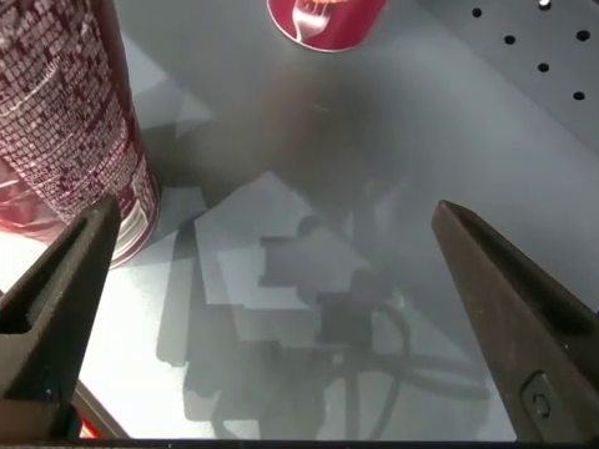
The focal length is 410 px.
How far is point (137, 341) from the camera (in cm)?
18.3
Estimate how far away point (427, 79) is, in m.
0.252
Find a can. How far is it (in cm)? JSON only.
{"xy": [328, 25], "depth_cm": 21.6}
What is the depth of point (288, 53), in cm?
24.5
